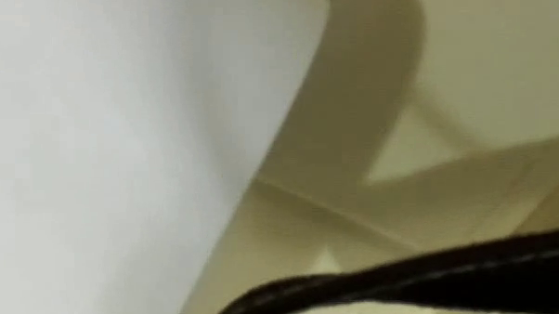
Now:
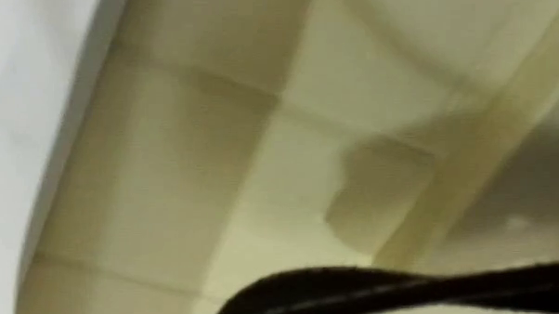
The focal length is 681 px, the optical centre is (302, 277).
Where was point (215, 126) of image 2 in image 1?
[280, 232]
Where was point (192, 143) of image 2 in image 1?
[258, 244]
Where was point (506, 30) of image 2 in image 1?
[535, 175]
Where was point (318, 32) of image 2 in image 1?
[378, 166]
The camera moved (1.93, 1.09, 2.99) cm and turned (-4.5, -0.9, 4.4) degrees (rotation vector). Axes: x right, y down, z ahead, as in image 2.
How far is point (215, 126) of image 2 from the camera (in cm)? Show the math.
Same point in image 1: (280, 232)
Lens distortion: small
With the camera's turn undone = (280, 232) rotated by (4.5, 0.9, -4.4) degrees = (285, 179)
Parallax in x = 285 − 215 = 70 px
Pixels from centre = 285 − 302 = -17 px
Depth = (focal length × move right − pixels from centre × move ahead) / parallax = (681 × 1.93 − (-17) × 2.99) / 70 = (1314.33 − (-50.83)) / 70 = 1365.16 / 70 = 19.5 cm
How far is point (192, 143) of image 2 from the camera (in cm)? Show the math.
Same point in image 1: (258, 244)
Lens distortion: small
With the camera's turn undone = (258, 244) rotated by (4.5, 0.9, -4.4) degrees = (264, 193)
Parallax in x = 264 − 192 = 72 px
Pixels from centre = 264 − 302 = -38 px
Depth = (focal length × move right − pixels from centre × move ahead) / parallax = (681 × 1.93 − (-38) × 2.99) / 72 = (1314.33 − (-113.62)) / 72 = 1427.95 / 72 = 19.8 cm
